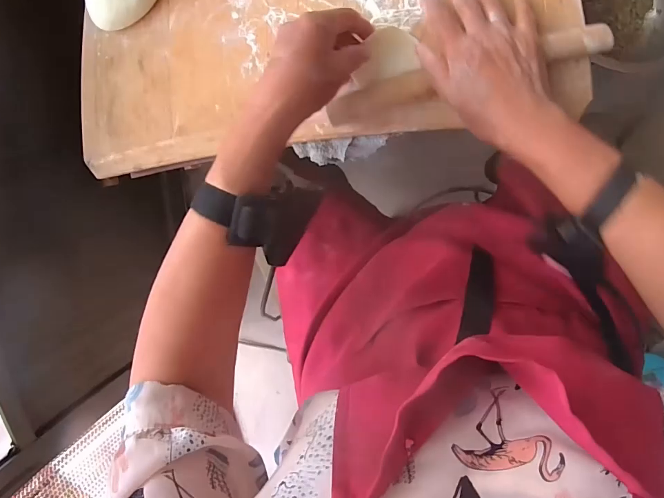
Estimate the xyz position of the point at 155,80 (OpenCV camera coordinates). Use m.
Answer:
(-0.216, -0.199, 0.447)

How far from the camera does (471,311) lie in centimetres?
33.0

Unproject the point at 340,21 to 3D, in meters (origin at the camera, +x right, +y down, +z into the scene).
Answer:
(0.002, -0.183, 0.307)

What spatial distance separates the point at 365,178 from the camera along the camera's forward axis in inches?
37.79

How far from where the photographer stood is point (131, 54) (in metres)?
0.451

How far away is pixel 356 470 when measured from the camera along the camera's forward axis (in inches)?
7.64

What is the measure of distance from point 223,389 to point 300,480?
12.6 cm

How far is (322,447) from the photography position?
8.62 inches

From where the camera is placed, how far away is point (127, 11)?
0.409m

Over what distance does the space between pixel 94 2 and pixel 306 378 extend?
52.7cm

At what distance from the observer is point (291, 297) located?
0.477m

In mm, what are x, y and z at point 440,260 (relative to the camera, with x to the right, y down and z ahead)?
(107, 11, 411)

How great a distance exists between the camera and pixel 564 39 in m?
0.297

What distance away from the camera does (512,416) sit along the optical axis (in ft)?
0.653
